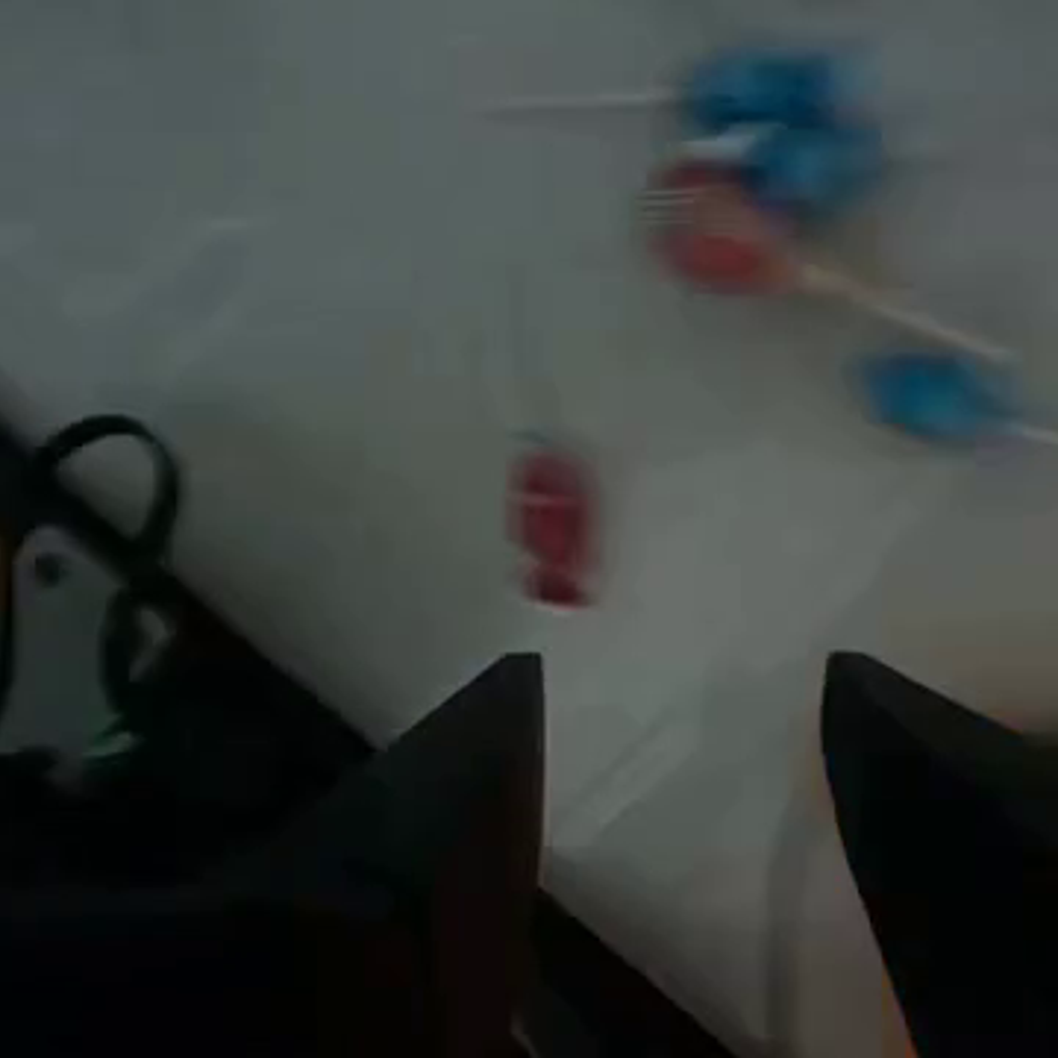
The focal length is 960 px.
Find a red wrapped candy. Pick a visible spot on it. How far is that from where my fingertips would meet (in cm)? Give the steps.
Where the fingertips would meet: pixel (695, 704), depth ≈ 11.0 cm
Red wrapped candy: pixel (551, 527), depth ≈ 26.7 cm
Ahead = object depth − fingertip depth = 26.7 − 11.0 = 15.7 cm
Right of the fingertips ≈ -2.6 cm
Down from the fingertips ≈ -2.2 cm
Straight-line distance = √(ahead² + right² + down²) = √(15.7² + (-2.6)² + (-2.2)²) = 16.1 cm
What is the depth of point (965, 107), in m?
0.219
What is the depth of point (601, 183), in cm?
23.9
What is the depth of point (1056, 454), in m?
0.236
